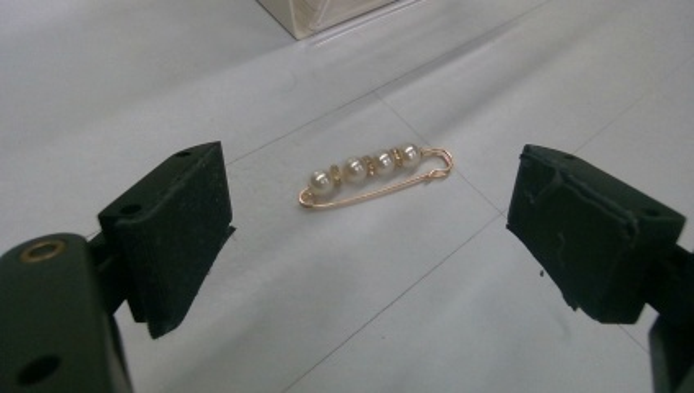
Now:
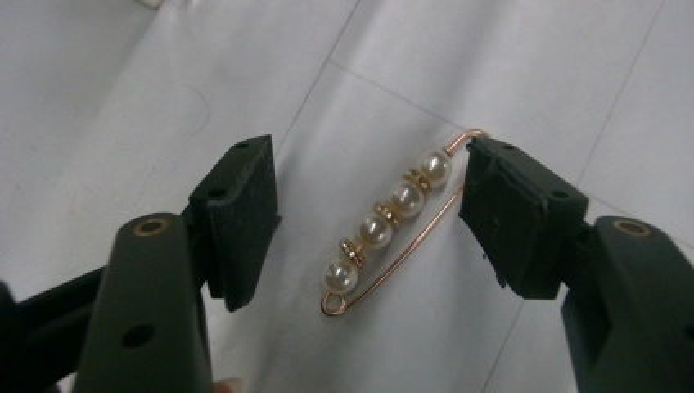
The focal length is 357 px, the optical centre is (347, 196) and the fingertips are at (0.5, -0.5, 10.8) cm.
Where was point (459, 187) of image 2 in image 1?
[424, 175]
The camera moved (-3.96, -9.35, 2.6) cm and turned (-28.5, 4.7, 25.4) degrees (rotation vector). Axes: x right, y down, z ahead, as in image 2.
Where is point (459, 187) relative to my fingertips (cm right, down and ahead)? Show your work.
In image 1: (424, 175)
Lens distortion: small
Without the rotation = (424, 175) rotated by (28.5, -4.7, -25.4) degrees = (343, -51)
Parallax in y = -51 - 187 = -238 px
Pixels from centre = -51 - 196 = -247 px
Depth = (focal length * move down - pixels from centre * move ahead) / parallax = (357 * (-9.35) - (-247) * 2.6) / (-238) = (-3337.95 - (-642.2)) / (-238) = -2695.75 / (-238) = 11.3 cm
Right of the camera = (x - centre x) * depth / focal length = (459 - 347) * 11.3 / 357 = 3.5 cm
Down from the camera = (y - centre y) * depth / focal length = (187 - 196) * 11.3 / 357 = -0.3 cm
From the fingertips = (right, down, depth) - fingertips = (3.5, -0.3, 11.3) - (0.5, -0.5, 10.8) = (3.0, 0.2, 0.5) cm
Between the fingers? maybe
